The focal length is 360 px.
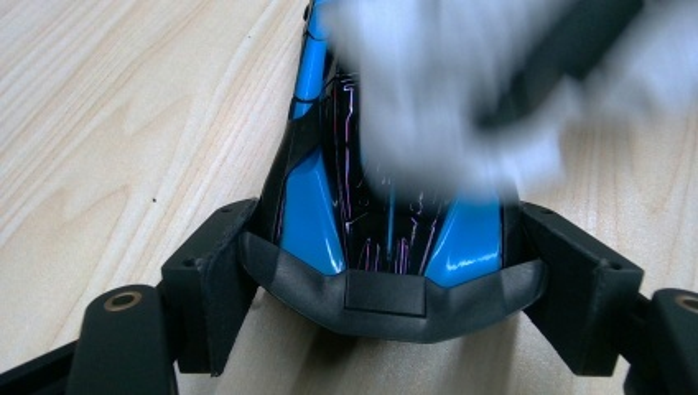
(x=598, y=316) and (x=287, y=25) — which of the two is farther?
(x=287, y=25)

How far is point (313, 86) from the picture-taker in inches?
3.50

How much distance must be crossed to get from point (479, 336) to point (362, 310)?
1.98 inches

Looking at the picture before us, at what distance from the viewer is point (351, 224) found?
0.076 meters

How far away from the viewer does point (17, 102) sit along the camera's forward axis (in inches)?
5.53

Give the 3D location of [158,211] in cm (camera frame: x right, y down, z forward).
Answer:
(-6.3, 0.5, 11.8)

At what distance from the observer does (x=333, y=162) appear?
3.16 inches

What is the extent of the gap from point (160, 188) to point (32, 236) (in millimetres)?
43

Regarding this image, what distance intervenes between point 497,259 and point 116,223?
0.116 meters

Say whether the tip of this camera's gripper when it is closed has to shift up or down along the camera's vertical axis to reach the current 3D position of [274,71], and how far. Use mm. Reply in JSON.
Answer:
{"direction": "up", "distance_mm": 56}

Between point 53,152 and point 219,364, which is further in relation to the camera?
point 53,152

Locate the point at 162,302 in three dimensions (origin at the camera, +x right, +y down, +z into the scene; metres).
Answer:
(-0.033, 0.019, 0.063)

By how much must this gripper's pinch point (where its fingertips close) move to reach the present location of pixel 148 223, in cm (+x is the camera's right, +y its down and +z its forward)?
(-7.6, 0.2, 0.4)

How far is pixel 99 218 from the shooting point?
11.8 centimetres

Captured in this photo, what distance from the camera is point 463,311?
0.214ft

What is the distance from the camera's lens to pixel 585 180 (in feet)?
0.378

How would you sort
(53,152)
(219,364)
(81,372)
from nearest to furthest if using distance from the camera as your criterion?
(81,372)
(219,364)
(53,152)

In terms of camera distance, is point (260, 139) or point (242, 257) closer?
point (242, 257)

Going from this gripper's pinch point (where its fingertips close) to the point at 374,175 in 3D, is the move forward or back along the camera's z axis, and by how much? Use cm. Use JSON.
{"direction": "back", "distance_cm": 3.6}

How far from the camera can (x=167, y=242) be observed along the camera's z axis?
114mm

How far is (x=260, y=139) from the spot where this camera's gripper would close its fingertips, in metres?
0.052

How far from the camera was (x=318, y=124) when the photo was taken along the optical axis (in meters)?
0.084

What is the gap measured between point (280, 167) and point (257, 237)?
0.018 metres

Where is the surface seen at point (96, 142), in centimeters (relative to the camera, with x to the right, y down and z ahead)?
(-9.3, -2.0, 13.1)

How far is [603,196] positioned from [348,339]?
0.092 m

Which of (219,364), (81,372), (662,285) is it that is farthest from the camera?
(662,285)
